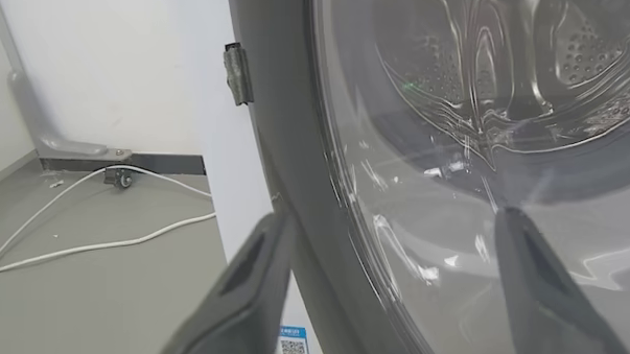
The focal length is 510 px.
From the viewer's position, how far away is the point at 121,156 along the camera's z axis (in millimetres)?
1244

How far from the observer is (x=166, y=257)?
3.256 feet

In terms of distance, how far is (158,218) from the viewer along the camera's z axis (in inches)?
43.81

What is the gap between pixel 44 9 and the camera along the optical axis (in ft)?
3.71

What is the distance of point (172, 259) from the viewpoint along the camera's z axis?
3.229ft

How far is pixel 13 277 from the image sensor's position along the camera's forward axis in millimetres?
994

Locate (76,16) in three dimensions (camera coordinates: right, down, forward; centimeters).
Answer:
(-47.2, -32.2, 111.8)

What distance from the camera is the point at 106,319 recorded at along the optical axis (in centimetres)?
86.5

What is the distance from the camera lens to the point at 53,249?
41.74 inches

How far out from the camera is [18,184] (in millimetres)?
1263

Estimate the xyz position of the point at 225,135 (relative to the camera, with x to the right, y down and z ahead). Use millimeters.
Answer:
(-78, -36, 474)

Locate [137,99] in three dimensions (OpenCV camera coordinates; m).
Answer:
(-0.379, -0.166, 1.189)
